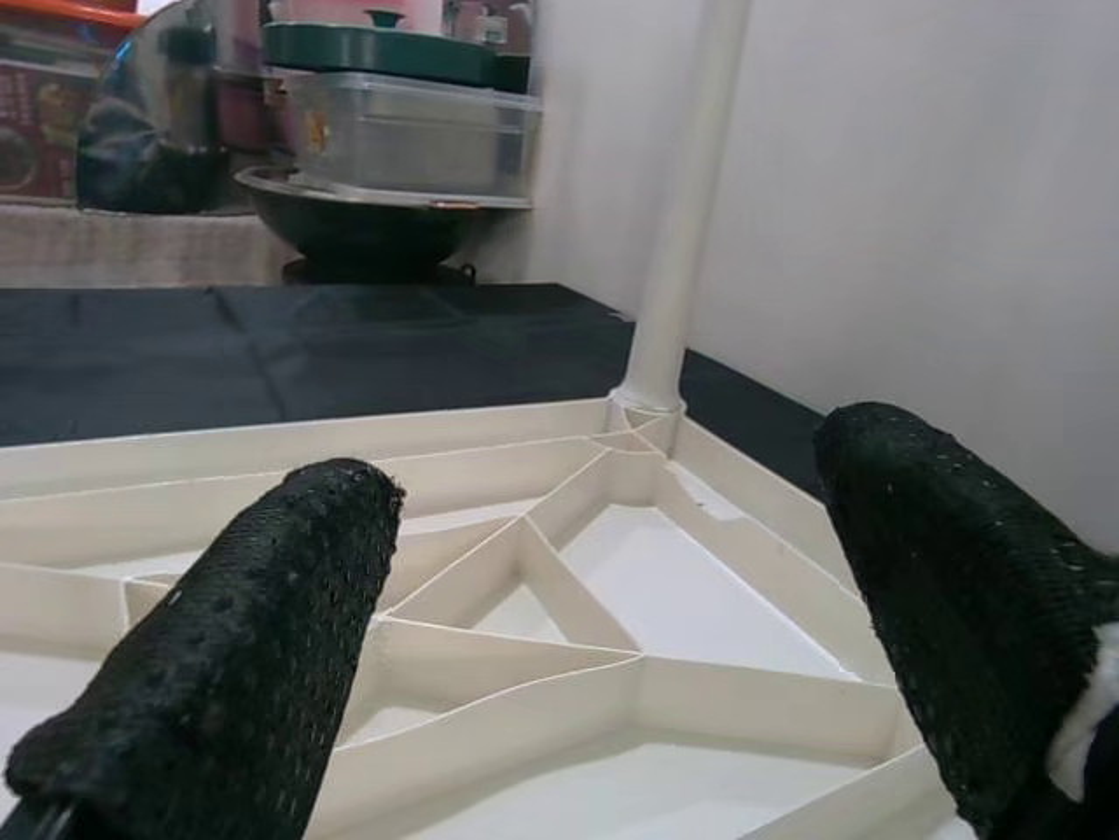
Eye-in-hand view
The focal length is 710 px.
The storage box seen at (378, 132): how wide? Something like 13.0 centimetres.
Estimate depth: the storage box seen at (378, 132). About 87.0 centimetres from the camera.
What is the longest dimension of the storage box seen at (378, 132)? Estimated 34.5 centimetres.
